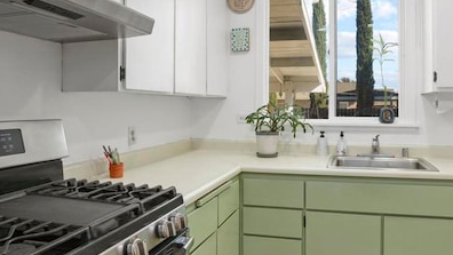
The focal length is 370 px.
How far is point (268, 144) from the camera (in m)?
2.721
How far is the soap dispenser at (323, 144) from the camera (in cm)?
279.7
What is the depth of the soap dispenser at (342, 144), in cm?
272.5
